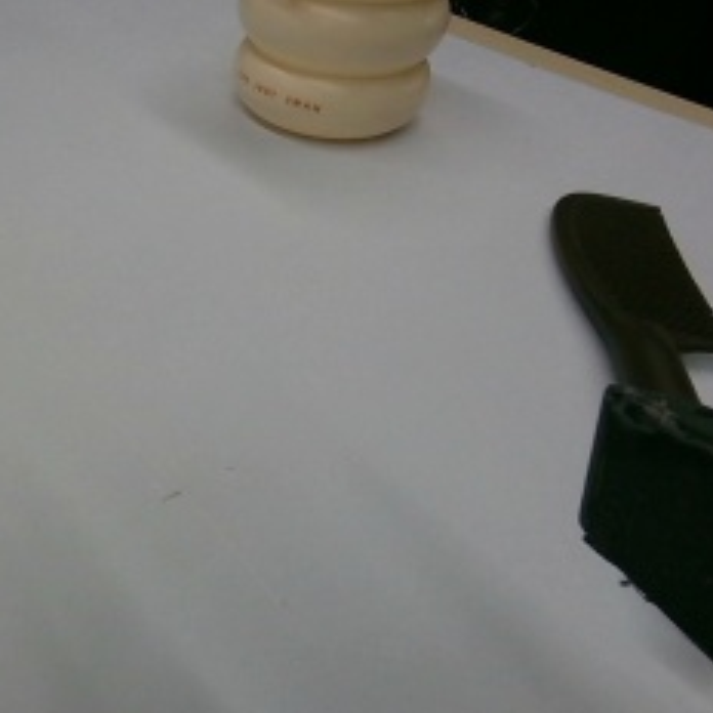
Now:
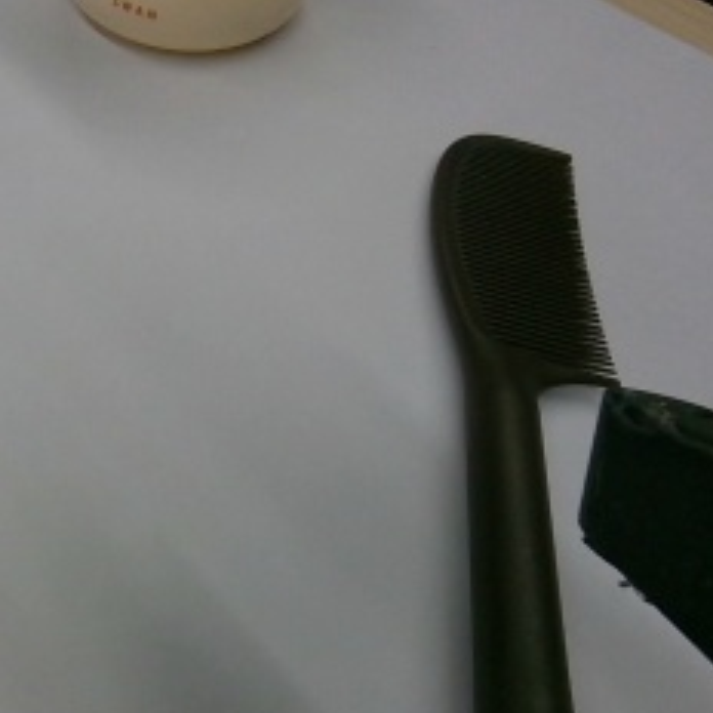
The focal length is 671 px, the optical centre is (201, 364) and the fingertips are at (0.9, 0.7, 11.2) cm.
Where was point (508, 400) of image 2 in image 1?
[655, 355]
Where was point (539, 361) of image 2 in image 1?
[673, 332]
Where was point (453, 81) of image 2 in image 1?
[550, 161]
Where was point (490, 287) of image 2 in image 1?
[617, 287]
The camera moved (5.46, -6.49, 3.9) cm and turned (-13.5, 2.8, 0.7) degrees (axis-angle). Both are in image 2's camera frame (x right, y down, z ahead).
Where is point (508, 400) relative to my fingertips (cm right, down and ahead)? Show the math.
In image 1: (655, 355)
Lens distortion: small
Without the rotation = (655, 355) rotated by (13.5, -2.8, -0.7) degrees = (621, 191)
Disparity in y = 191 - 400 = -209 px
Pixels from centre = 191 - 364 = -173 px
Depth = (focal length * move down - pixels from centre * move ahead) / disparity = (671 * (-6.49) - (-173) * 3.9) / (-209) = (-4354.79 - (-674.7)) / (-209) = -3680.09 / (-209) = 17.6 cm
Right of the camera = (x - centre x) * depth / focal length = (508 - 201) * 17.6 / 671 = 8.1 cm
Down from the camera = (y - centre y) * depth / focal length = (400 - 364) * 17.6 / 671 = 0.9 cm
From the fingertips = (right, down, depth) - fingertips = (8.1, 0.9, 17.6) - (0.9, 0.7, 11.2) = (7.2, 0.2, 6.4) cm
Between the fingers? no
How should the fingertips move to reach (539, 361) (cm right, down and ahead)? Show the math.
In image 1: (673, 332)
Lens distortion: small
Without the rotation = (673, 332) rotated by (13.5, -2.8, -0.7) degrees = (642, 167)
Disparity in y = 167 - 361 = -194 px
Pixels from centre = 167 - 364 = -197 px
Depth = (focal length * move down - pixels from centre * move ahead) / disparity = (671 * (-6.49) - (-197) * 3.9) / (-194) = (-4354.79 - (-768.3)) / (-194) = -3586.49 / (-194) = 18.5 cm
Right of the camera = (x - centre x) * depth / focal length = (539 - 201) * 18.5 / 671 = 9.3 cm
Down from the camera = (y - centre y) * depth / focal length = (361 - 364) * 18.5 / 671 = -0.1 cm
From the fingertips = (right, down, depth) - fingertips = (9.3, -0.1, 18.5) - (0.9, 0.7, 11.2) = (8.4, -0.8, 7.3) cm
Between the fingers? no
